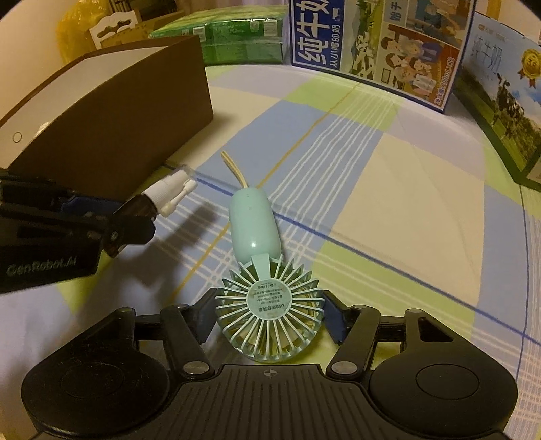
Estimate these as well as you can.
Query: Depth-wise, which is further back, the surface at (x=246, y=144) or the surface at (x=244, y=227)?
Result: the surface at (x=246, y=144)
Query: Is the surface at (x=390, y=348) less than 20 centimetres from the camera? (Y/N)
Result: Y
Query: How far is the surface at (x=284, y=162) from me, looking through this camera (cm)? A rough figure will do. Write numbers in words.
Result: twenty-five centimetres
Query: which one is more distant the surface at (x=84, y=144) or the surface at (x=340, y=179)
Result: the surface at (x=340, y=179)
